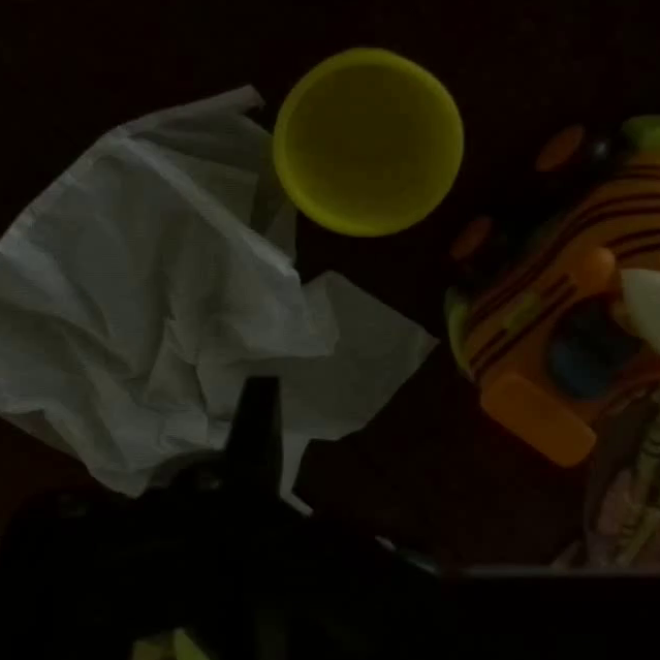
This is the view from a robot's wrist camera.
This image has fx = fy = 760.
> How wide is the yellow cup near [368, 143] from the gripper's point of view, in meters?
~0.059 meters.
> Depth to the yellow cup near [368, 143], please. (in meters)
~0.260 meters.
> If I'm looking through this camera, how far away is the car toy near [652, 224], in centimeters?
~23.2 centimeters.
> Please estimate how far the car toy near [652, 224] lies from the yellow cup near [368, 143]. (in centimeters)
~9.6 centimeters.
